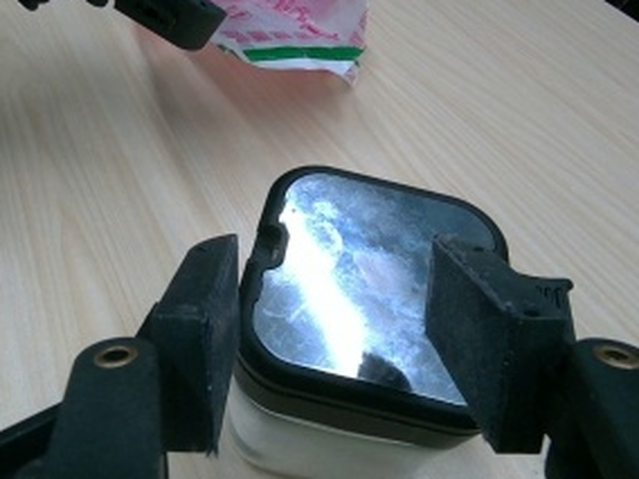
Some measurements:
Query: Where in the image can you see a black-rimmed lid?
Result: column 367, row 282
